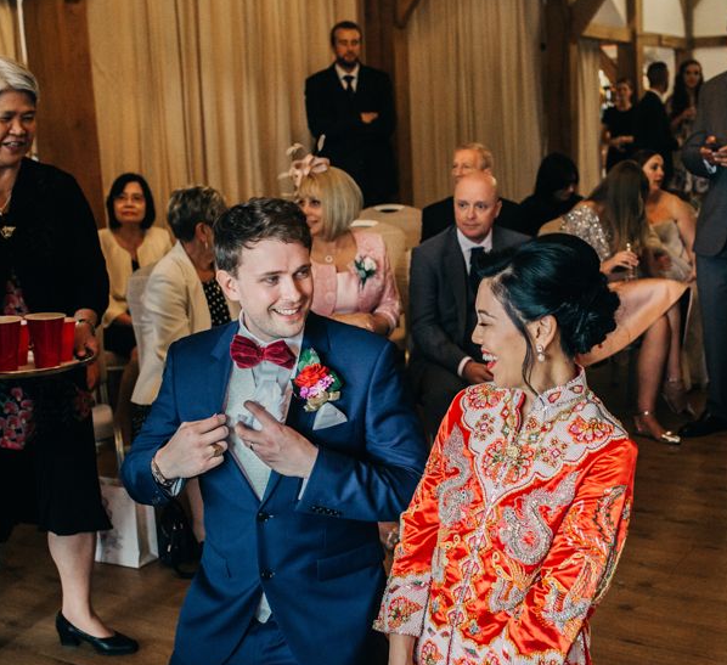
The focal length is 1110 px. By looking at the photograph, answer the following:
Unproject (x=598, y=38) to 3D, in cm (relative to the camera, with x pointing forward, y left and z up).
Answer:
(1156, -244, 305)

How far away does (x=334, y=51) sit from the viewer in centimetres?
739

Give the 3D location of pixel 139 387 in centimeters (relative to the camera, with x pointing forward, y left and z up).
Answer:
(385, 78, -19)

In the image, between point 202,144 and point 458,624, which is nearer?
point 458,624

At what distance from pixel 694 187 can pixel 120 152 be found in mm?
4592

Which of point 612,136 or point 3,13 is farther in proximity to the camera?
point 612,136

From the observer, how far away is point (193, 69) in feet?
23.0

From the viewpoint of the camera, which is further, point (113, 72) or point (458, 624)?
point (113, 72)

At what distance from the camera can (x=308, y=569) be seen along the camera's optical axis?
202 cm

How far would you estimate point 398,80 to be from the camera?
27.4ft

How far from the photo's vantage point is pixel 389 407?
2069 millimetres

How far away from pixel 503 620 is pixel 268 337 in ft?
2.17

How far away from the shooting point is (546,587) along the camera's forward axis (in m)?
1.77

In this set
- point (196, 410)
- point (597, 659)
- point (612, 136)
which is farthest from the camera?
point (612, 136)

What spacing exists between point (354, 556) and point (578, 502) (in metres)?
0.49

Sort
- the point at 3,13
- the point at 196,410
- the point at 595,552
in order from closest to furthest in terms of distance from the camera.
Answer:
the point at 595,552 < the point at 196,410 < the point at 3,13

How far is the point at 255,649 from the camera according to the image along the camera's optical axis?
80.1 inches

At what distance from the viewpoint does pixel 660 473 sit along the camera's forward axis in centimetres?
463

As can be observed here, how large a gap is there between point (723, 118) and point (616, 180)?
0.54 metres

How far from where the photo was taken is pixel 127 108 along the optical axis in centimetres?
657

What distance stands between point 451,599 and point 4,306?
60.7 inches

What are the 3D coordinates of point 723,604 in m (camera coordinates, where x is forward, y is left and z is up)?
(3.36, -1.09, -0.82)

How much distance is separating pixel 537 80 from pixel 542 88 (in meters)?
0.09
